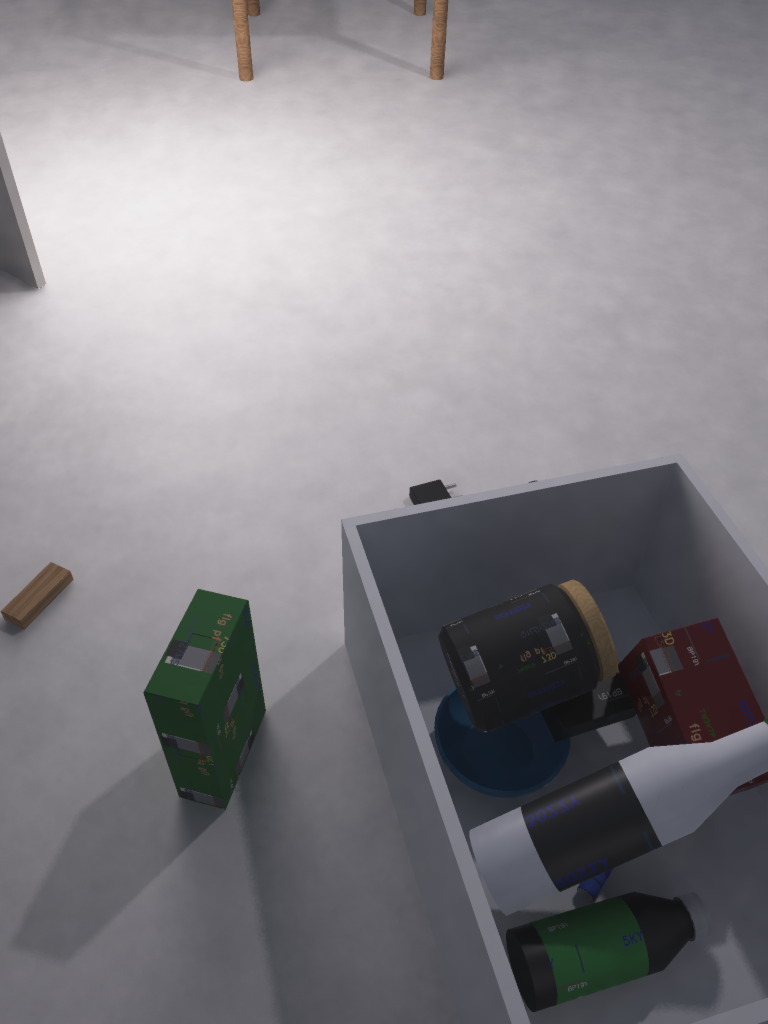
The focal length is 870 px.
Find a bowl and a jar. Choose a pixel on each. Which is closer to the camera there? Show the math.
Bowl: pixel (498, 752), depth ≈ 73.2 cm
Jar: pixel (528, 654), depth ≈ 63.8 cm
Comparison: 63.8 < 73.2
Closer: jar
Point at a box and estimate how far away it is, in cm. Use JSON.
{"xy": [690, 688], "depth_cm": 63.4}
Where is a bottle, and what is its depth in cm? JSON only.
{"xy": [602, 945], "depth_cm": 58.4}
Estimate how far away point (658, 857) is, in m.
0.677
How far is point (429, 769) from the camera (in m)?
0.545
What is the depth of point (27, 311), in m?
1.173
